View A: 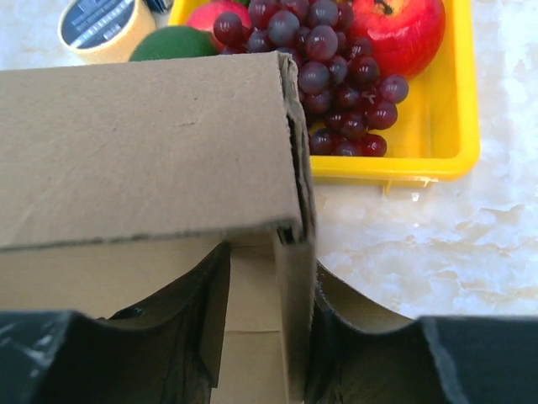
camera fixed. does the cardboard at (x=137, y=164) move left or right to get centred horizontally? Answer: right
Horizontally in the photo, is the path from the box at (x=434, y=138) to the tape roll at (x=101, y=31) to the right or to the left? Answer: left
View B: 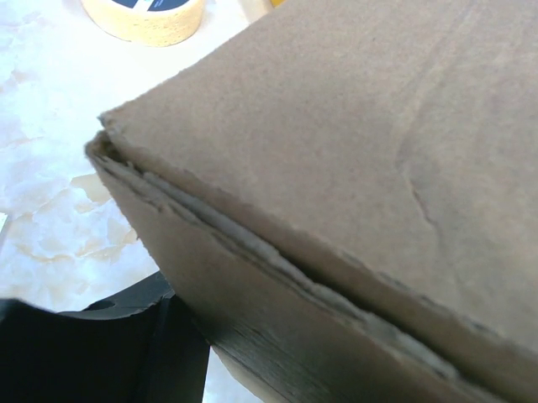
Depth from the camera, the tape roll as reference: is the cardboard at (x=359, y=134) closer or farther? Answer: closer
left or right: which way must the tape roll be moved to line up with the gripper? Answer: right
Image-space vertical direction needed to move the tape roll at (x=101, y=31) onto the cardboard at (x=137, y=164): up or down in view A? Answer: down
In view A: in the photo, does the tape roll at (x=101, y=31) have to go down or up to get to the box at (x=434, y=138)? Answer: down
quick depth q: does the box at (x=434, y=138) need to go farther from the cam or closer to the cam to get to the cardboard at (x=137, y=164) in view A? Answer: closer
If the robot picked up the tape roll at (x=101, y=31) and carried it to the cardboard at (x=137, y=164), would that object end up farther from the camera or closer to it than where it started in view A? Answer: closer
